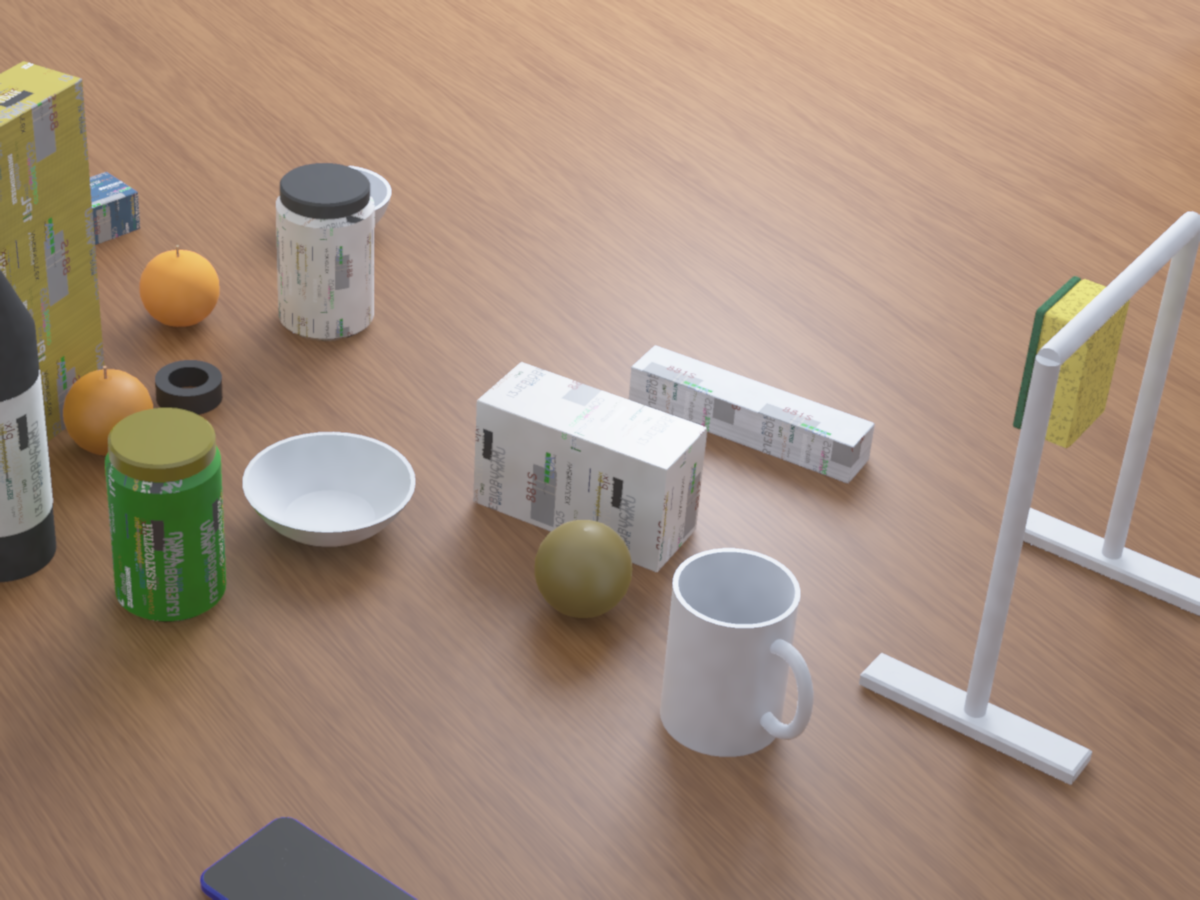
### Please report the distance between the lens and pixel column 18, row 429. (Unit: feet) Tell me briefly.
Estimated at 4.9 feet.

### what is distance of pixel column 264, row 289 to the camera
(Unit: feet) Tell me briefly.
Roughly 6.3 feet.

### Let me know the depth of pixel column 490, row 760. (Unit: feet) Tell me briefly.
Approximately 4.7 feet.

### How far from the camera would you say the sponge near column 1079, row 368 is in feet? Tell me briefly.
4.6 feet or so.

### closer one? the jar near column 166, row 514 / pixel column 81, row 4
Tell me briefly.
the jar near column 166, row 514

